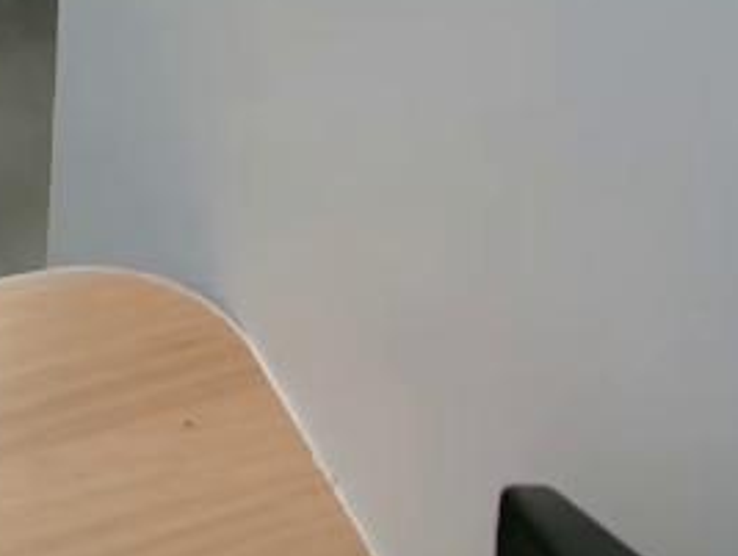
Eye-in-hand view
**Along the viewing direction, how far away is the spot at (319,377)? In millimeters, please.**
270 mm

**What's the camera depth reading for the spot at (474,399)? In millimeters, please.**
215 mm

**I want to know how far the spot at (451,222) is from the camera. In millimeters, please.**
208 mm

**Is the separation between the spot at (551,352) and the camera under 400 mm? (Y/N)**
Y

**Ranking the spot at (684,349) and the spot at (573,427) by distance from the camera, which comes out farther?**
the spot at (573,427)

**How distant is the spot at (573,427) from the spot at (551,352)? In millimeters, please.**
14 mm

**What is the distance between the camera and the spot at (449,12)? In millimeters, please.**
194 mm

